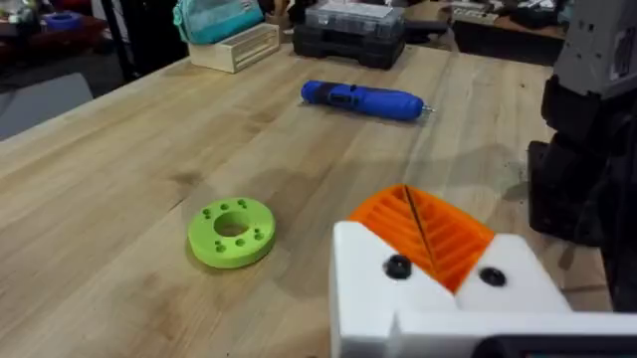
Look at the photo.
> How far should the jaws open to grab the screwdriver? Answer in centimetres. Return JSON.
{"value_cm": 4.2}
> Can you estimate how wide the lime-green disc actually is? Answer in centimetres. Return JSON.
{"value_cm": 8.5}
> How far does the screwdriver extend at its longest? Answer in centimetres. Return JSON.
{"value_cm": 22.9}
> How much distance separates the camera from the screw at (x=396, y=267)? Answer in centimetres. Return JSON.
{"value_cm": 13.8}
